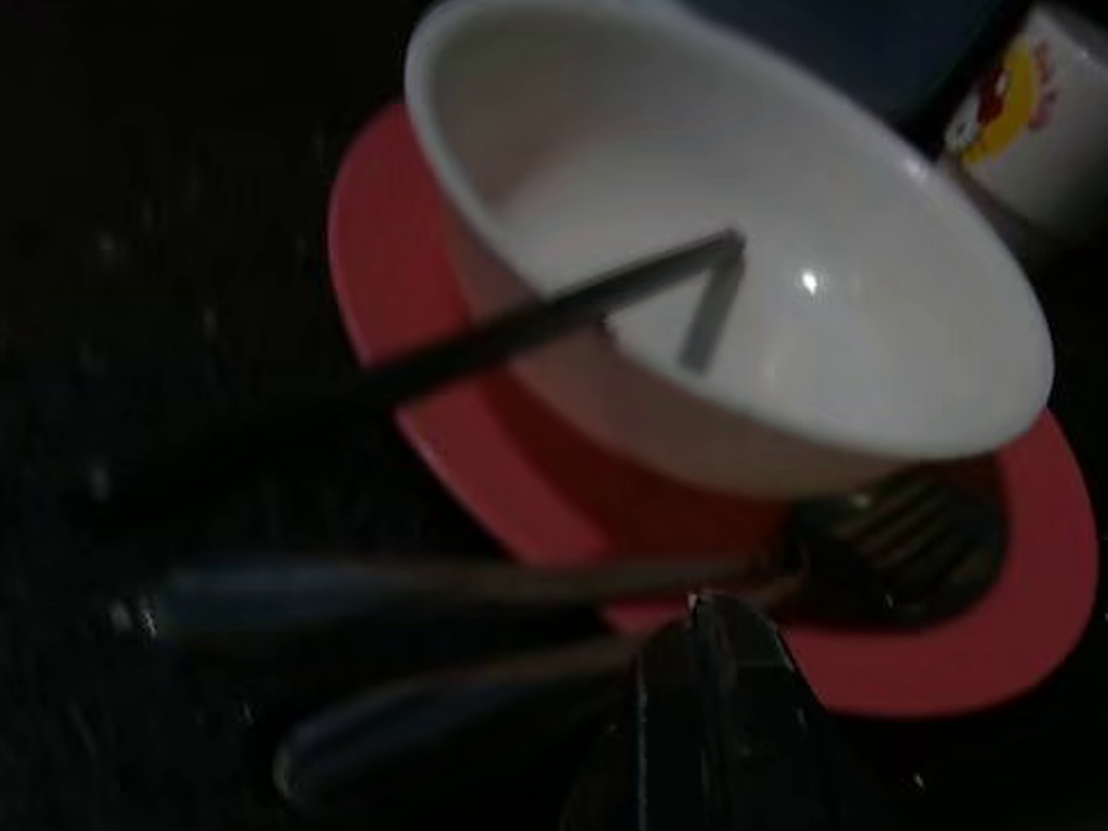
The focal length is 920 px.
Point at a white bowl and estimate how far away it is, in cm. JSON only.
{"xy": [596, 135], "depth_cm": 23.7}
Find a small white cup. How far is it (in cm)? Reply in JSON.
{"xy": [1070, 123], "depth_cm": 34.9}
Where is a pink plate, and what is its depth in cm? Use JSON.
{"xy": [561, 502], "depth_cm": 16.8}
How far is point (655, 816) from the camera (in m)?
0.069
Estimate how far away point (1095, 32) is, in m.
0.384
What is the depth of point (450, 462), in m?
0.160
